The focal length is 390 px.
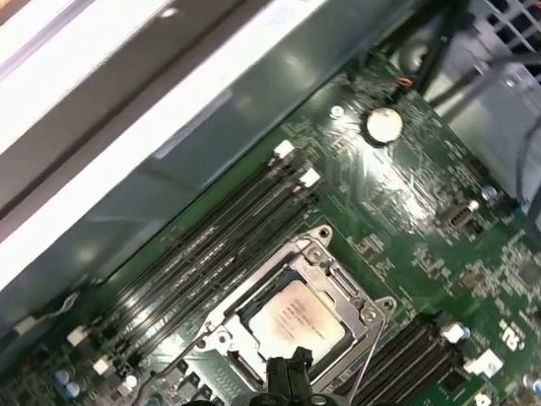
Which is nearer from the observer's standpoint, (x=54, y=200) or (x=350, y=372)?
(x=54, y=200)

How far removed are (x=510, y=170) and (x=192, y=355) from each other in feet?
0.737

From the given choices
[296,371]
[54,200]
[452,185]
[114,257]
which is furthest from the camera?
[452,185]

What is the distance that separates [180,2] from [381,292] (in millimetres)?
195

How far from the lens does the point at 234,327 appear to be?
0.215 m

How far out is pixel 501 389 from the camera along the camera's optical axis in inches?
8.91

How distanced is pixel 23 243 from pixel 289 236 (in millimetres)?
163

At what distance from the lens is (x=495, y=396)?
226 millimetres

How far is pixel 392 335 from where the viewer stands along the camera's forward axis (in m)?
0.224

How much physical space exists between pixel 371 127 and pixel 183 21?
169 mm

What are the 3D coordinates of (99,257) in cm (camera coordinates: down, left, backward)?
(2.6, 8.2, -18.3)

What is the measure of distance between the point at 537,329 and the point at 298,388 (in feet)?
0.605

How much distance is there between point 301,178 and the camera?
0.691ft

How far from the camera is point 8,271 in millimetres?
71

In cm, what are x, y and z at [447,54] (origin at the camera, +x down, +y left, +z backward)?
(-9.4, -11.3, -25.2)

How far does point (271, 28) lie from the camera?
0.246 ft

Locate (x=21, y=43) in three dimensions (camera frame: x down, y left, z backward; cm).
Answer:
(-9.7, 15.2, -23.6)

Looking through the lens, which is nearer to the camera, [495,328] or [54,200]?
[54,200]

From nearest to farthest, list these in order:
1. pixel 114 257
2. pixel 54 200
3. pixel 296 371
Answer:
1. pixel 54 200
2. pixel 296 371
3. pixel 114 257

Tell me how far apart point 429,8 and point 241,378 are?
254 mm

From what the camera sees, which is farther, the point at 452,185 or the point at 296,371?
the point at 452,185

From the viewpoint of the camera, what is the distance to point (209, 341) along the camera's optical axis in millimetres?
219

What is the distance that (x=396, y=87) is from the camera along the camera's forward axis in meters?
0.223
